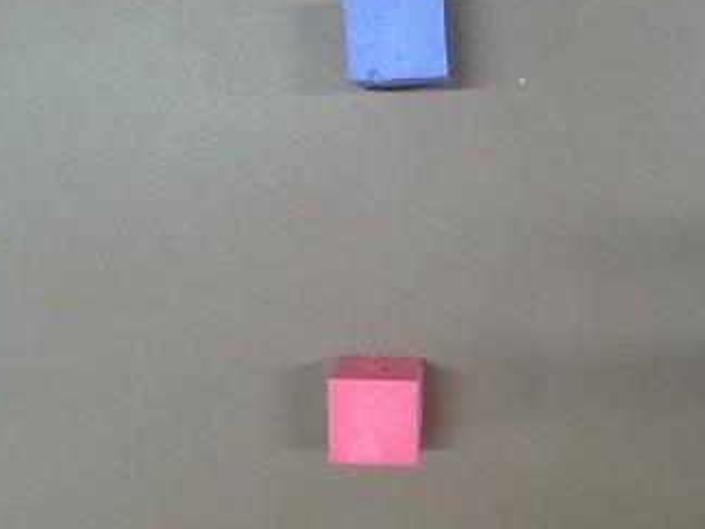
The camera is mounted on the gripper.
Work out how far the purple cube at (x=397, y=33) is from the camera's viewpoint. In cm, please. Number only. 52.0
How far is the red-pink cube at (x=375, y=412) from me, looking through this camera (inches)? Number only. 21.9
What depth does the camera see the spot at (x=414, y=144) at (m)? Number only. 0.586
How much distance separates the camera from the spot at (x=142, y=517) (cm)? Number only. 65.4
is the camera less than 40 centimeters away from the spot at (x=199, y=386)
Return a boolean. false
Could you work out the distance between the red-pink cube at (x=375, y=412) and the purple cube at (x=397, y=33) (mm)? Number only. 242
